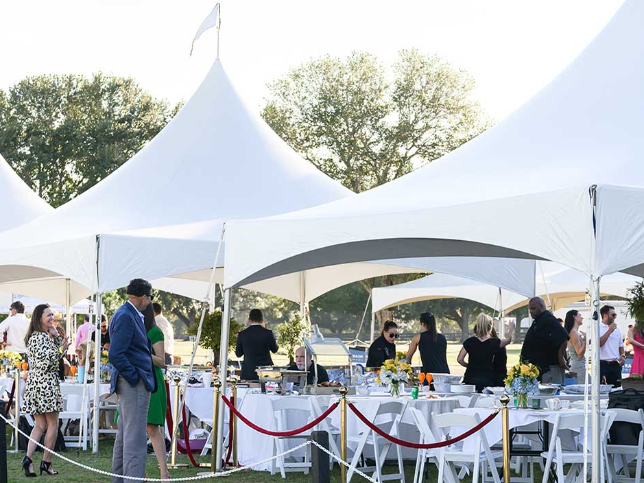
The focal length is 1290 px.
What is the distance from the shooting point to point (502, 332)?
27.0 metres

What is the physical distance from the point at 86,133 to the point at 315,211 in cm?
3453

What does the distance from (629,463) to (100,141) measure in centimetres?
3520

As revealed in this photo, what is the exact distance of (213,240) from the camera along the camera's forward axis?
13.5 metres

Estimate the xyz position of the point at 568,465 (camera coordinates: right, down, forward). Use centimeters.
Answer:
(205, 186, 1064)

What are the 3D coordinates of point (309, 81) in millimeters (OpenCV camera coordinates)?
(-372, -4953, 40454)

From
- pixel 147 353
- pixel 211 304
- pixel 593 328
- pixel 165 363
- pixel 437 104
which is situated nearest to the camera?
pixel 593 328

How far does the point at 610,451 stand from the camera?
32.2 feet

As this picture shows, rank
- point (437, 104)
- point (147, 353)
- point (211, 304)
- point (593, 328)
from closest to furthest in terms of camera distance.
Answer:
point (593, 328), point (147, 353), point (211, 304), point (437, 104)

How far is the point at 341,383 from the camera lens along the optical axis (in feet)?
40.5

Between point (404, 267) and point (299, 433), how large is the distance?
668 centimetres

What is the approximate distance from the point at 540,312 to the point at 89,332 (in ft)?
15.8

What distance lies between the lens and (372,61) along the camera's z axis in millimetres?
40380

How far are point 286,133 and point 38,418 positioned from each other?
29.3 metres

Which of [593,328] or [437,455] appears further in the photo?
[437,455]

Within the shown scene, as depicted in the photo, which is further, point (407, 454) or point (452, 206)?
point (407, 454)

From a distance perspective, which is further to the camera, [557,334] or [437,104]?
[437,104]

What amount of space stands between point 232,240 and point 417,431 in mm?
2320

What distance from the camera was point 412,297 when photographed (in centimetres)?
2775

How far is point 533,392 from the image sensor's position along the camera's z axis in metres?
9.66

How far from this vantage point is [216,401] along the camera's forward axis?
11.3 metres

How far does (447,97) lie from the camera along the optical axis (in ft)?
131

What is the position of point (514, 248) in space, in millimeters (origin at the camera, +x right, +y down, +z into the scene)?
(1280, 48, 8544)
